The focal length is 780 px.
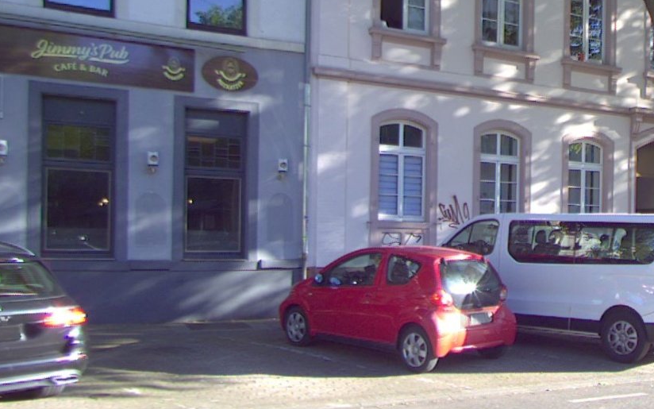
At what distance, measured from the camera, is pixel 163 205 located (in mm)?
13996

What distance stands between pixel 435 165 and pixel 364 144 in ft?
5.05

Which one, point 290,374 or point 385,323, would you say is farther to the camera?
point 385,323

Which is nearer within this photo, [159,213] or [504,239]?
[504,239]

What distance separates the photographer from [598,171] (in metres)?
17.1

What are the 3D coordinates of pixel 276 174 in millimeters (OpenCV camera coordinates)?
(-852, -508, 14590)

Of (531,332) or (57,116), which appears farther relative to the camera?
(57,116)

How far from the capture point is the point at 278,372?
8758mm

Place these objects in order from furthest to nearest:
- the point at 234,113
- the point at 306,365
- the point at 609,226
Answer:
the point at 234,113 > the point at 609,226 > the point at 306,365

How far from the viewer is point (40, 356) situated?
7.29m

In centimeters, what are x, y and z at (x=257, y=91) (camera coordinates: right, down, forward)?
(-115, -190, 1450)

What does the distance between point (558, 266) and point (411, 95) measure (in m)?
5.85

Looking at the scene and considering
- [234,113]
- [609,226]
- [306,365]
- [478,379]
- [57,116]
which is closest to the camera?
[478,379]

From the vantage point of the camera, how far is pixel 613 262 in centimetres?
1001

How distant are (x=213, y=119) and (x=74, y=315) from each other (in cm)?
738

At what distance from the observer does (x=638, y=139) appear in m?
18.1

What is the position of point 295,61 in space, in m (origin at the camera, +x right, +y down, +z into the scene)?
(-0.51, -2.47, 14.70)

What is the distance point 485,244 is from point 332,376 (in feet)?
13.2

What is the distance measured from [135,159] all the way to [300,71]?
3210 mm

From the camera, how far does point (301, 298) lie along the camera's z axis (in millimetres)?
11033

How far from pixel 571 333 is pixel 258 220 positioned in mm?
5940

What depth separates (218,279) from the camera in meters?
14.2

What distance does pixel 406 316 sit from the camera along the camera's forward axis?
972 centimetres
